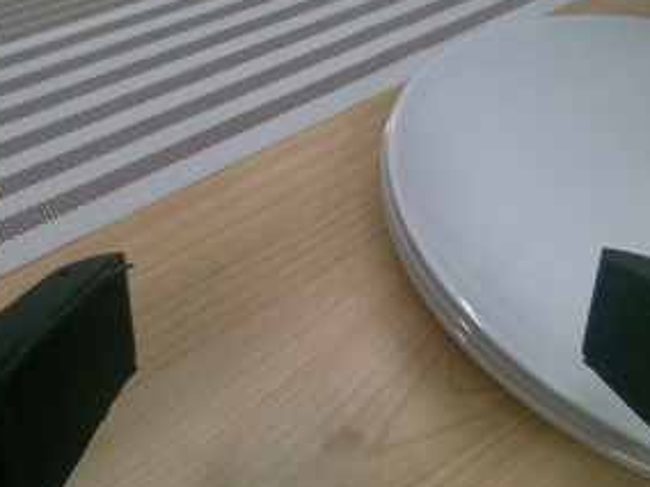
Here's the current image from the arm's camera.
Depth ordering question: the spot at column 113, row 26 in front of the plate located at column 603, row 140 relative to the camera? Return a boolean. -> false
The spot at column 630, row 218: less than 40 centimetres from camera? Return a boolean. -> true
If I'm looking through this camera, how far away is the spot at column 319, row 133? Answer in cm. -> roughly 21.7 centimetres
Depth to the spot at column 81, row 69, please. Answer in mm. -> roughly 241 millimetres
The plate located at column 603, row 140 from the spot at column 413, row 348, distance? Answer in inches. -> roughly 5.2 inches
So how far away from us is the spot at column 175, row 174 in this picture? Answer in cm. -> roughly 19.9 centimetres
